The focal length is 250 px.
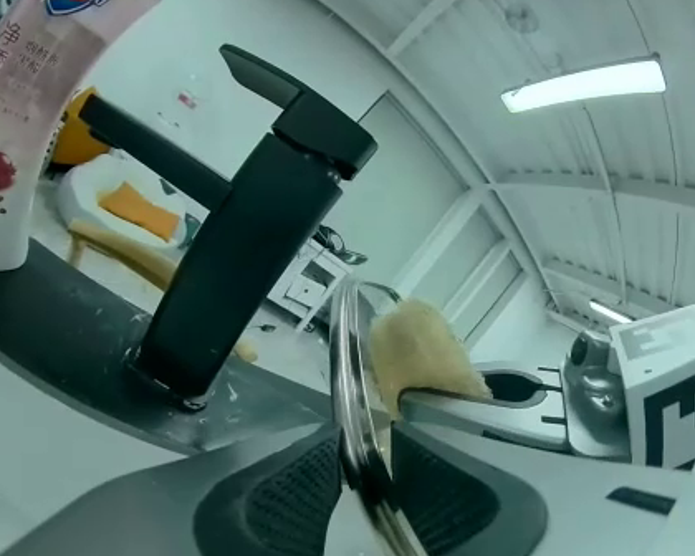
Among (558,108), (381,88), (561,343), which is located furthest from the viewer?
(561,343)

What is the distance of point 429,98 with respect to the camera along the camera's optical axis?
2.211 metres

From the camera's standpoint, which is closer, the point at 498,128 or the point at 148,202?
the point at 148,202

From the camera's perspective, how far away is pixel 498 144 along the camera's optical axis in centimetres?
233.9

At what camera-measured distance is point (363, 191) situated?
2.643 m

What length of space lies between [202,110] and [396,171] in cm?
204.3

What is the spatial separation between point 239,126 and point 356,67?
1327mm

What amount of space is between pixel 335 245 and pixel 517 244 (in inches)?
115.04

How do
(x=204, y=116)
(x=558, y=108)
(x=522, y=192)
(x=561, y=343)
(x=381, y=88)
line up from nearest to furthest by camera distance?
(x=558, y=108)
(x=204, y=116)
(x=381, y=88)
(x=522, y=192)
(x=561, y=343)

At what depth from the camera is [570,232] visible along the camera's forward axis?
2.481 m

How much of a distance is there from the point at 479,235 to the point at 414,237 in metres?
1.064

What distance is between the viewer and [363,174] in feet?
8.494

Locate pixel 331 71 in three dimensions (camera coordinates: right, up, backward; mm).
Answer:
(-181, 2070, -2123)

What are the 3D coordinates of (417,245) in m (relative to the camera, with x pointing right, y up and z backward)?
(0.881, 0.414, -3.042)

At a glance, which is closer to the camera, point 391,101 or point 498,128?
point 498,128

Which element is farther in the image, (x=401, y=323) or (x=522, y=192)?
(x=522, y=192)

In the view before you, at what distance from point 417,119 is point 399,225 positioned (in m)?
1.239

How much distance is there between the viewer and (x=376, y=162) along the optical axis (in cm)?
258.6

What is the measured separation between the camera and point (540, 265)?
332.9 cm

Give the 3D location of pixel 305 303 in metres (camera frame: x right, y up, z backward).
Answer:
(-0.378, -0.227, -2.187)

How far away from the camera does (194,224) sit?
2.081 meters

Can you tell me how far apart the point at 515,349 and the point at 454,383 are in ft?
16.662

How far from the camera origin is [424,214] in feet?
9.631
